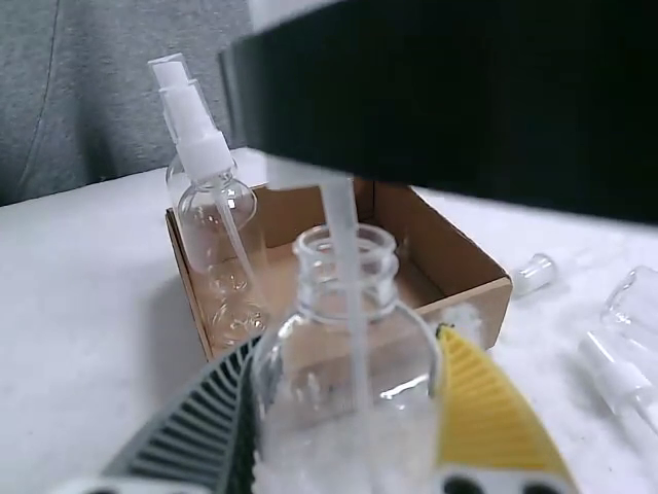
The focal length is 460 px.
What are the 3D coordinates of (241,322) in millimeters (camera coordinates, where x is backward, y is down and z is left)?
(-289, 47, 56)

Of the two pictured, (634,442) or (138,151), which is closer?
(634,442)

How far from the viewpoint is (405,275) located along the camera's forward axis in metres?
0.315

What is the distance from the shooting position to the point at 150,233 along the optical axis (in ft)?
1.214

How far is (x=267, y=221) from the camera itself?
33.2cm

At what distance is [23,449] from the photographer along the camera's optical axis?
9.00 inches

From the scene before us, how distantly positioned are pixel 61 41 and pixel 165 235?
18.0cm

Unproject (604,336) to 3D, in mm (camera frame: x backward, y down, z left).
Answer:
(-270, 51, -158)

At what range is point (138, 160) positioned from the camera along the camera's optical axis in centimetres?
45.0

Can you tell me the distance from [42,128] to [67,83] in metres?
0.048

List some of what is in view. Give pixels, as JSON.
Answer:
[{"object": "open bottle", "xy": [345, 346]}]

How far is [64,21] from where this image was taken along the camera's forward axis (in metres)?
0.367

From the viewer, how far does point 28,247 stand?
14.16 inches

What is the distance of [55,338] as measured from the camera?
285 mm

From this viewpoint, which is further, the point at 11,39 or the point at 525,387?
the point at 11,39

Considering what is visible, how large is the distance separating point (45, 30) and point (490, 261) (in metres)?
0.379

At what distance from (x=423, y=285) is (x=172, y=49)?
0.302 metres

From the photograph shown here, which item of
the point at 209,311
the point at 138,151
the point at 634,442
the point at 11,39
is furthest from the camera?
the point at 138,151
